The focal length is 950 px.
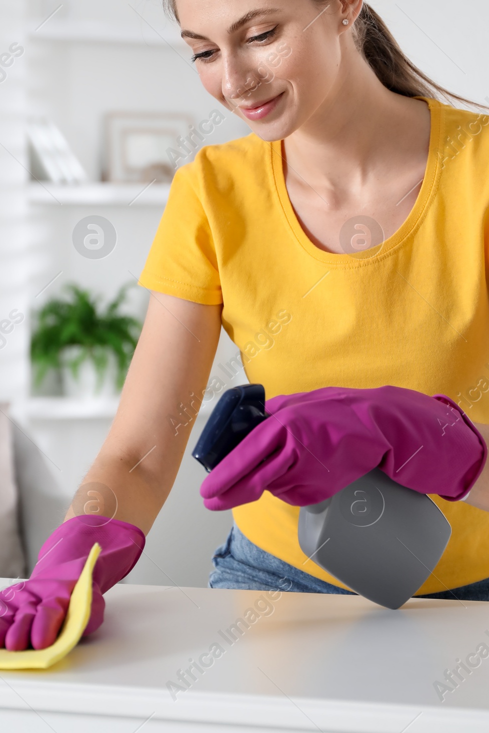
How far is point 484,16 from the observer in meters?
2.45

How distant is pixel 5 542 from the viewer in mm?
2332

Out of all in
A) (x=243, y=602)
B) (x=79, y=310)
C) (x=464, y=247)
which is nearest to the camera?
(x=243, y=602)

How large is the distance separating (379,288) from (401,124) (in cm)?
22

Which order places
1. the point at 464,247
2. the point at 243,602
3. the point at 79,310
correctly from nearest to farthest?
the point at 243,602, the point at 464,247, the point at 79,310

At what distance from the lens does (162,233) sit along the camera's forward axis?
1.16 meters

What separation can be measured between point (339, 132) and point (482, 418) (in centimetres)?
37

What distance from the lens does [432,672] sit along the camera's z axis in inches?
27.2

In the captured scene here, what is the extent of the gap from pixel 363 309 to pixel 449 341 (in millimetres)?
99

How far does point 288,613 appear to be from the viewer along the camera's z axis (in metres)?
0.85

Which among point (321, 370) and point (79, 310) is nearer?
point (321, 370)

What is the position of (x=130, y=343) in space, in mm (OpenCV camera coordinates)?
(-319, -65, 2652)

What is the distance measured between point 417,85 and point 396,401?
23.1 inches

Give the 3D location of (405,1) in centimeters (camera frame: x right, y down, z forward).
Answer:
(43, -97, 255)

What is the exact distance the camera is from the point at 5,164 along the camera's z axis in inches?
104

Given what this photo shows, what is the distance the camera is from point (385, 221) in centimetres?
109

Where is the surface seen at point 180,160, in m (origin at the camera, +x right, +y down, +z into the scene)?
(-0.18, -0.59, 2.71)

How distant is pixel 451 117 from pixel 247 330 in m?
0.35

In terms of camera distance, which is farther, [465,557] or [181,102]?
[181,102]

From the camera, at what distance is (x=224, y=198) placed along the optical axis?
3.77ft

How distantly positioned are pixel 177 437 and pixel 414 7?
1.86m

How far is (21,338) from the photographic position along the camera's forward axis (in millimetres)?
2674

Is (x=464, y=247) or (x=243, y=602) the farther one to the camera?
(x=464, y=247)
